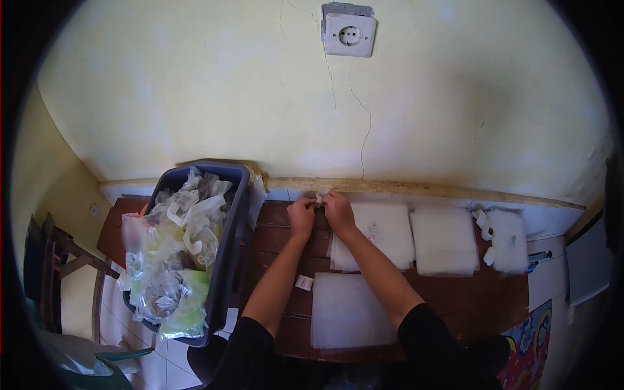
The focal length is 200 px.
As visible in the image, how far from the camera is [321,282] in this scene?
47.4 centimetres

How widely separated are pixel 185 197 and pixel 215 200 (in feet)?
0.35

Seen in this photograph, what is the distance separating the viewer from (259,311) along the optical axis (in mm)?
313

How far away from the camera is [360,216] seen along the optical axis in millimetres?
535

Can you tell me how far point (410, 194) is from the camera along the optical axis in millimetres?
543

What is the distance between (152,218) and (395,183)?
2.382 ft

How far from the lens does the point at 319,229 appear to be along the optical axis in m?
0.57

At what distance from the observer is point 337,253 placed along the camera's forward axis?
0.50 m

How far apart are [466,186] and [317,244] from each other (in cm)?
48.9

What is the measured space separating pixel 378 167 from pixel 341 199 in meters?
0.14

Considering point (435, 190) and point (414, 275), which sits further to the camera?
point (435, 190)

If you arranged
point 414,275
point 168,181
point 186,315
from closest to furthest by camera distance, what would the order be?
point 186,315, point 414,275, point 168,181

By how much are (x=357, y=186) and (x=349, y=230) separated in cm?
15.5

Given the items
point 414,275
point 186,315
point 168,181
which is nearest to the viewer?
point 186,315

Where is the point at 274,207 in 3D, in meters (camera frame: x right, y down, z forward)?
(-0.125, 0.016, 0.605)

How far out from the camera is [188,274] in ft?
1.15

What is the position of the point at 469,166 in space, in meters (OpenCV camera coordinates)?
(0.428, -0.101, 0.424)

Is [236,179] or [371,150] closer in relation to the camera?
[371,150]

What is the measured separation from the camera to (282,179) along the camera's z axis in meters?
0.59

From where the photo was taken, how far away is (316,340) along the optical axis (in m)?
0.40

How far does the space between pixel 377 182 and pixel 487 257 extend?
443 mm

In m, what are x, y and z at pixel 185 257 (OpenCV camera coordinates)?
(-0.302, 0.128, 0.382)
